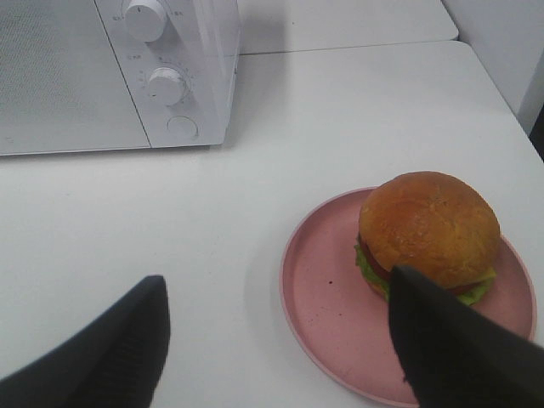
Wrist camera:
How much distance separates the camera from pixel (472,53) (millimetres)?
639
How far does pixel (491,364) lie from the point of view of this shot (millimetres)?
71
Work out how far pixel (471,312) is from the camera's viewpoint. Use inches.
3.5
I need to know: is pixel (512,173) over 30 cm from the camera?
yes
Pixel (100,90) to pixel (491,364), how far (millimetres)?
472
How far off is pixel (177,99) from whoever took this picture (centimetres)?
45.3
